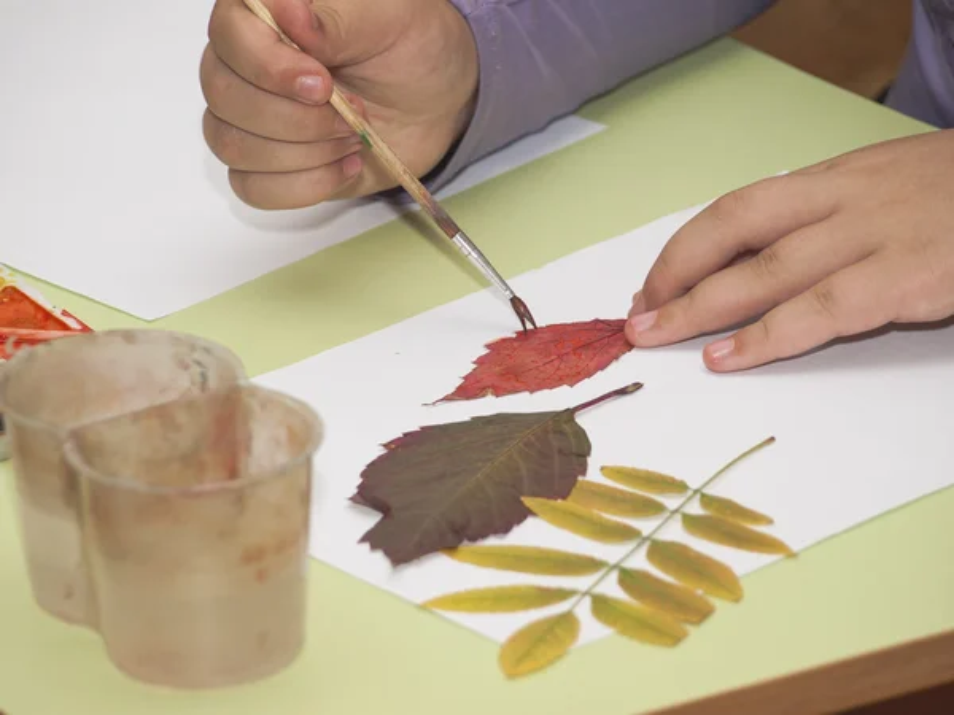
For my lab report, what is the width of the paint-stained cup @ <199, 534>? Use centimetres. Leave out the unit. 7.3
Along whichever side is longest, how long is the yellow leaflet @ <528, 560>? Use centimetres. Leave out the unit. 4.5
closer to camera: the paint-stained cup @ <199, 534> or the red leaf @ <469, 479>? paint-stained cup
